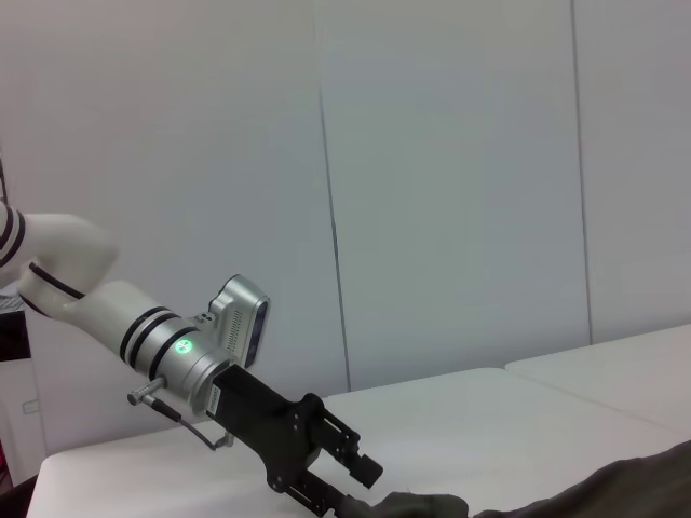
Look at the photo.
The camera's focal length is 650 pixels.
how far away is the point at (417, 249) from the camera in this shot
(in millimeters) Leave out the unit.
966
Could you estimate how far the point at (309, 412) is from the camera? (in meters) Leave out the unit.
0.495
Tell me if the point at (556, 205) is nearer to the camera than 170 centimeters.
yes
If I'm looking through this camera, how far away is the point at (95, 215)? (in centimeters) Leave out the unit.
83.4
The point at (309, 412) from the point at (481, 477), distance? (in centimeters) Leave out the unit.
18.2
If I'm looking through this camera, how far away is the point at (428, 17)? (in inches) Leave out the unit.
36.8
